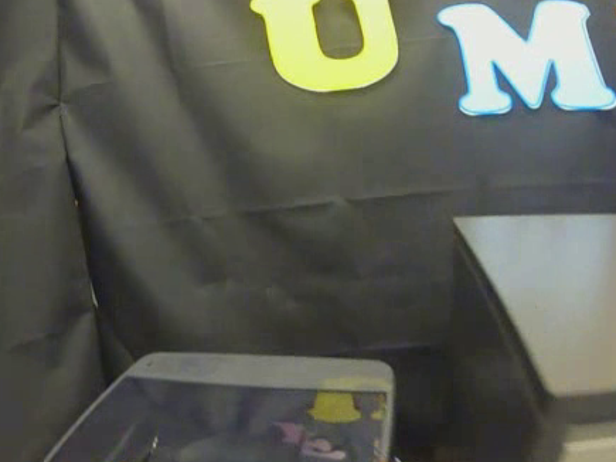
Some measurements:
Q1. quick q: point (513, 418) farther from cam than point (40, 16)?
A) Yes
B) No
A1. B

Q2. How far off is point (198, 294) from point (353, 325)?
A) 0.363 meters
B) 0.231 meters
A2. A

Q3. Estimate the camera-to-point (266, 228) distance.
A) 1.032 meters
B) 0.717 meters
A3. A

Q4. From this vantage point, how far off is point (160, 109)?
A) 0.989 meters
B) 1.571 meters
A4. A

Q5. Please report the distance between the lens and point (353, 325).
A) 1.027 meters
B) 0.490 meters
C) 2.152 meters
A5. A

